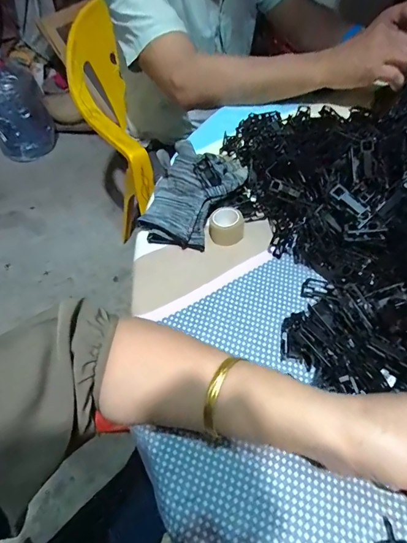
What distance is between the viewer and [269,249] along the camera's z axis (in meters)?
0.396

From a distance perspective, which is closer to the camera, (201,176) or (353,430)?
(353,430)

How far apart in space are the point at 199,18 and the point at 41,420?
842 millimetres

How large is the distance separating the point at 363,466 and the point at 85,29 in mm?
1192

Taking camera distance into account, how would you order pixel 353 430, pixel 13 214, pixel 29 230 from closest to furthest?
pixel 353 430 → pixel 29 230 → pixel 13 214

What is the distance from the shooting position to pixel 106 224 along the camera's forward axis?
5.673ft

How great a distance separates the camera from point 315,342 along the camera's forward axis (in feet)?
1.008

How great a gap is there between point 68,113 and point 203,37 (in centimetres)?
161.1

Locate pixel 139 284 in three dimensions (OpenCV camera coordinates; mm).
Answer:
(-71, 15, 396)

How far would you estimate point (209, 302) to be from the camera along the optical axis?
353 millimetres

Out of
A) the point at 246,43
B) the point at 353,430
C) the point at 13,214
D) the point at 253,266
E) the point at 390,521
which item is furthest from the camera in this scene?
the point at 13,214

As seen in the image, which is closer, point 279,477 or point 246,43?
point 279,477

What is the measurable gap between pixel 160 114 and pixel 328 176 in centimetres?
76.7

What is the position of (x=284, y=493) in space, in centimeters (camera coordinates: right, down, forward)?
(5.7, 15.6, 25.3)

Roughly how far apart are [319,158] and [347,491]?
308 millimetres

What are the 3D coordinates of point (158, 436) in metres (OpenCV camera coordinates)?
(-0.035, 0.129, 0.280)

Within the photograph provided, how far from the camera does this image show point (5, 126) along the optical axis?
203.3 centimetres

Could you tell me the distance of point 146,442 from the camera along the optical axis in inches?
11.01

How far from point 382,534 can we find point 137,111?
1.109m

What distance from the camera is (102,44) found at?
3.608 feet

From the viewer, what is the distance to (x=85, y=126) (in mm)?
2239

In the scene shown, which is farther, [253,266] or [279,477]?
[253,266]

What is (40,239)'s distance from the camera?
1653 millimetres
